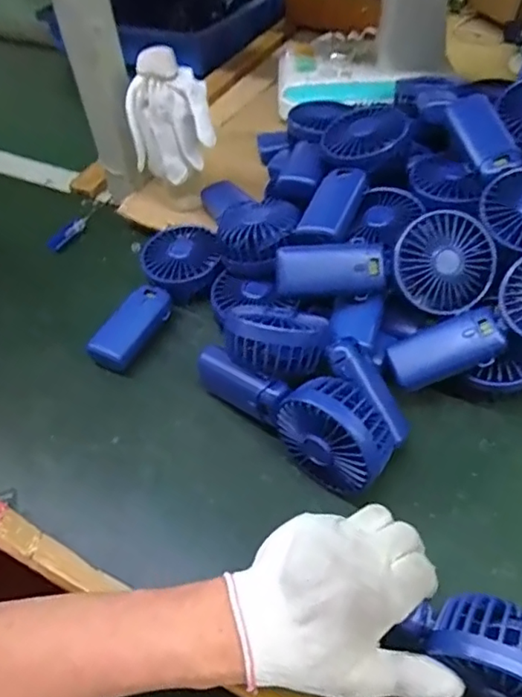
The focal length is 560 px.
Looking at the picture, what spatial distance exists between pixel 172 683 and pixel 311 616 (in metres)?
0.089

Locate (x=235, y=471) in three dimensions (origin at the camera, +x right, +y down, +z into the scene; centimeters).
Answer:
(-2.2, 10.7, 48.5)

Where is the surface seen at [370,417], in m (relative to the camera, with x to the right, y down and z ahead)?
(0.078, 0.049, 0.398)

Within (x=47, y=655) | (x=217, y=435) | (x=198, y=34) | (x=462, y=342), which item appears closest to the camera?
(x=47, y=655)

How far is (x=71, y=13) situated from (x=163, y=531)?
49.4 cm

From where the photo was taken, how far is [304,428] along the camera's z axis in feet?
1.371

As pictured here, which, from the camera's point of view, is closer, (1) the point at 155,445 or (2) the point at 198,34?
(1) the point at 155,445

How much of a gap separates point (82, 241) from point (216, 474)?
0.348 metres

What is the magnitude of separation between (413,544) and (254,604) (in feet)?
0.346

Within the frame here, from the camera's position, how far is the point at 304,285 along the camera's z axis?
475 millimetres

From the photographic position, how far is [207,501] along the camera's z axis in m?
0.474

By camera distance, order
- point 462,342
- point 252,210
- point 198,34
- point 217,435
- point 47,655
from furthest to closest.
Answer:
point 198,34 → point 252,210 → point 217,435 → point 462,342 → point 47,655

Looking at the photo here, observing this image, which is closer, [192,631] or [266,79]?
[192,631]

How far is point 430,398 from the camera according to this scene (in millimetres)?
495

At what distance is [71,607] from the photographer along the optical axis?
0.330 metres

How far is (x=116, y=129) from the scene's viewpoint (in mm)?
649

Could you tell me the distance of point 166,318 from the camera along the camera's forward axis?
1.831 ft

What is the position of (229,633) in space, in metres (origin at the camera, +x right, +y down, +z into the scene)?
(-0.018, 0.163, 0.319)

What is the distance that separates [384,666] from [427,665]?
2.5 cm

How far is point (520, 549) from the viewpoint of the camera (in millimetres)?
407

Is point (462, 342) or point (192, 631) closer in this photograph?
point (192, 631)

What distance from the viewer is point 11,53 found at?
3.755ft

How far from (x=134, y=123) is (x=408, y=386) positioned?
0.387 meters
